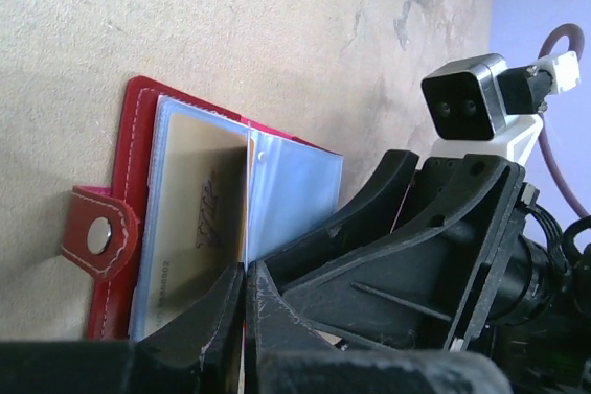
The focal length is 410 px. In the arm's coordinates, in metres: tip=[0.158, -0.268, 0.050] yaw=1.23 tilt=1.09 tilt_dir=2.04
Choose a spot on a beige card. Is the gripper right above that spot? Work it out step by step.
Beige card: at (199, 239)
Going straight down, the gripper lands at: (188, 256)
Error right in the image ≈ 0.006 m
Error up in the image ≈ 0.006 m
Image right, in the arm's axes = (cos(yaw), sin(yaw)) = (cos(1.23), sin(1.23)) = (0.334, 0.942)
Image up, in the arm's axes = (-sin(yaw), cos(yaw)) = (-0.942, 0.334)
Move = error right × image right + error up × image up = 0.006 × (0.334, 0.942) + 0.006 × (-0.942, 0.334) = (-0.004, 0.008) m
Goal = tip + move = (0.158, -0.268) + (-0.004, 0.008) = (0.154, -0.260) m
Length of the move = √((-0.004)² + 0.008²) = 0.009 m
Lined up (within 0.02 m)? 0.009 < 0.02, so yes
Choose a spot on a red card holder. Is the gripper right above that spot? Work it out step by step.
Red card holder: at (120, 204)
Going straight down, the gripper lands at: (188, 256)
Error right in the image ≈ -0.050 m
Error up in the image ≈ 0.030 m
Image right, in the arm's axes = (cos(yaw), sin(yaw)) = (cos(1.23), sin(1.23)) = (0.334, 0.942)
Image up, in the arm's axes = (-sin(yaw), cos(yaw)) = (-0.942, 0.334)
Move = error right × image right + error up × image up = -0.050 × (0.334, 0.942) + 0.030 × (-0.942, 0.334) = (-0.045, -0.037) m
Goal = tip + move = (0.158, -0.268) + (-0.045, -0.037) = (0.113, -0.305) m
Length of the move = √((-0.045)² + (-0.037)²) = 0.058 m
Lined up (within 0.02 m)? 0.058 ≥ 0.02, so no
